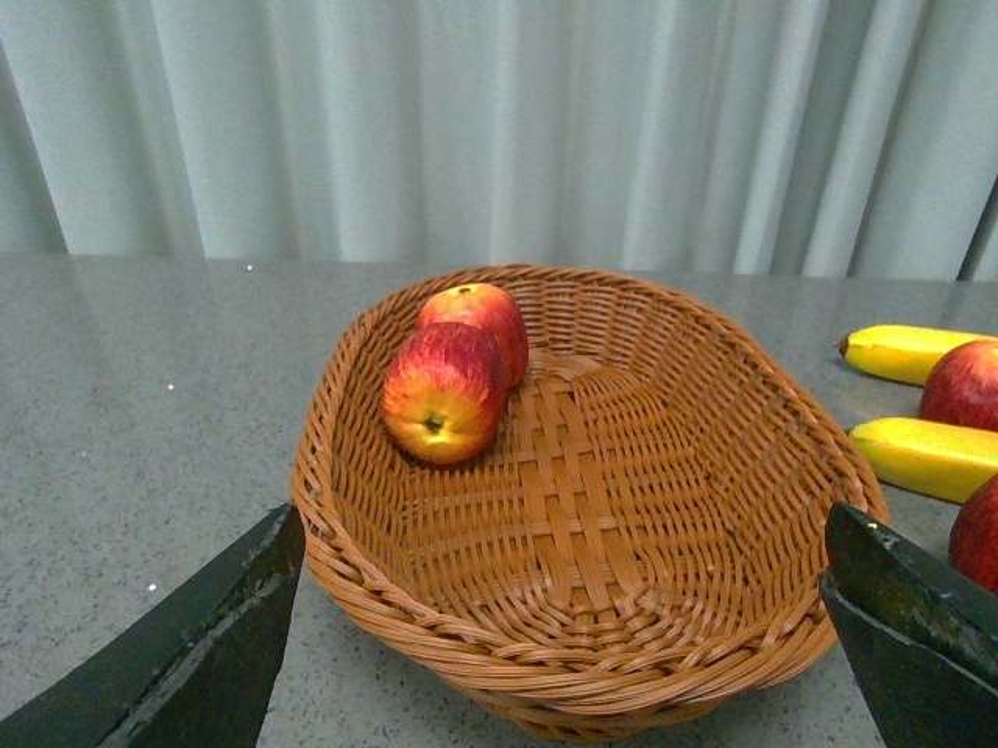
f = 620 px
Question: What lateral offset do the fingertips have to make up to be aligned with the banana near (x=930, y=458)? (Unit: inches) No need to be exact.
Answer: Around 9 in right.

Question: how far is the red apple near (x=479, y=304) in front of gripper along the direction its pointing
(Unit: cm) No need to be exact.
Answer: Roughly 27 cm.

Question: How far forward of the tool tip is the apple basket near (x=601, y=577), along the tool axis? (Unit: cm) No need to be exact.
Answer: That'd be 12 cm.

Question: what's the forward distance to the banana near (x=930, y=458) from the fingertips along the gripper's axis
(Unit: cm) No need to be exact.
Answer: Approximately 19 cm.

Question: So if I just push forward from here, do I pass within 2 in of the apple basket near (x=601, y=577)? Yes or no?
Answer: No.

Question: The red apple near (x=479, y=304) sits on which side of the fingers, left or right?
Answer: I'm going with left.

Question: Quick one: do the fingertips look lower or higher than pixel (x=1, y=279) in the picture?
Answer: In the picture, the fingertips appear lower than pixel (x=1, y=279).

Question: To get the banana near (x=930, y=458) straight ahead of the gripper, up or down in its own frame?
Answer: To aim directly at the banana near (x=930, y=458), the end effector must shift, in its own frame, down.

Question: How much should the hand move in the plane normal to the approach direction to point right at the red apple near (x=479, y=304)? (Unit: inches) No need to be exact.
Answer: The gripper should go 1 in left and 3 in down.

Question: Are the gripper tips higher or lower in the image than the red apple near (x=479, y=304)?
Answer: In the image, the gripper tips appear lower than the red apple near (x=479, y=304).

